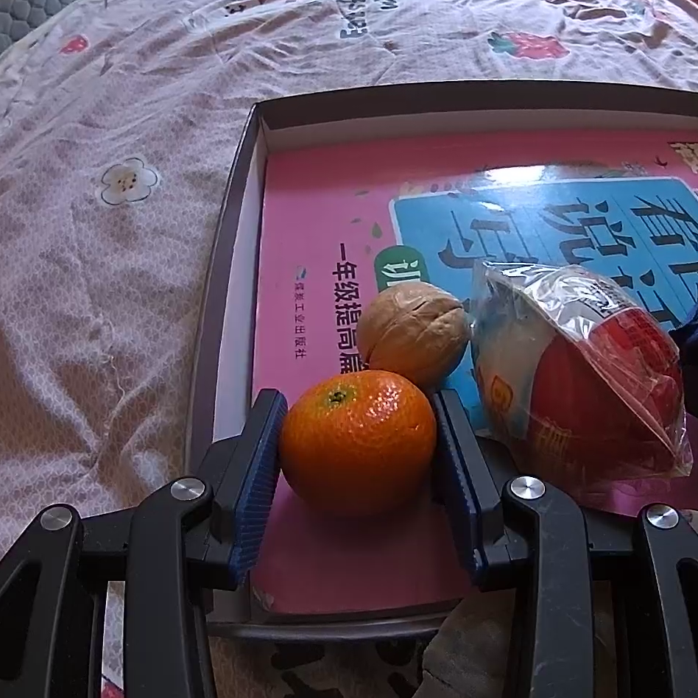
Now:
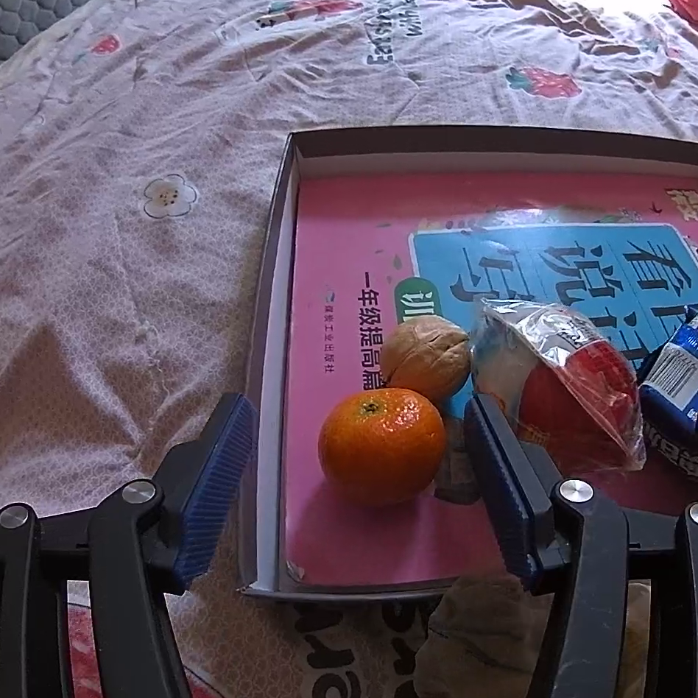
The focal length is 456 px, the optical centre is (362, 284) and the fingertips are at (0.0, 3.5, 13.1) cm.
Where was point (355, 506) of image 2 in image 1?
[329, 518]
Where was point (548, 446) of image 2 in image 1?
[568, 446]
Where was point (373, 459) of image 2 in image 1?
[340, 460]
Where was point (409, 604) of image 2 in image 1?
[404, 636]
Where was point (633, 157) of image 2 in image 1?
[632, 110]
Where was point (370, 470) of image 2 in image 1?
[339, 473]
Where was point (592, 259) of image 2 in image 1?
[598, 215]
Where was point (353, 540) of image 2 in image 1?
[331, 559]
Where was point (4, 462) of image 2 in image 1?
out of view
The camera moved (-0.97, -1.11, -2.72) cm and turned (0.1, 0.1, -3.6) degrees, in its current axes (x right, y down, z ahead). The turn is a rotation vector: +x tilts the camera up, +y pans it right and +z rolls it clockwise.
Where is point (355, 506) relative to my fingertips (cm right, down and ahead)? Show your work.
In image 1: (329, 518)
Lens distortion: noticeable, but triangulation still works here
With the camera's turn undone = (329, 518) rotated by (-0.1, -0.1, 3.6) degrees = (314, 516)
Parallax in x = 314 - 355 = -41 px
Pixels from centre = 314 - 362 = -48 px
Depth = (focal length * move right - pixels from centre * move ahead) / parallax = (456 * (-0.97) - (-48) * (-2.72)) / (-41) = (-442.32 - 130.56) / (-41) = -572.88 / (-41) = 14.0 cm
Right of the camera ~ -0.2 cm
Down from the camera ~ 7.4 cm
From the fingertips = (right, down, depth) - fingertips = (-0.2, 7.4, 14.0) - (0.0, 3.5, 13.1) = (-0.2, 3.9, 0.9) cm
Would closing now pinch that exact spot? no
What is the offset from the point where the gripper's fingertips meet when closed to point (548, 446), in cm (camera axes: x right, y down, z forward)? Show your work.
In image 1: (568, 446)
Lens distortion: too large to triangulate
Depth by eye ~ 11.6 cm
Right of the camera ~ 5.3 cm
Down from the camera ~ 4.6 cm
From the fingertips = (right, down, depth) - fingertips = (5.3, 4.6, 11.6) - (0.0, 3.5, 13.1) = (5.3, 1.1, -1.5) cm
Would closing now pinch that exact spot? no
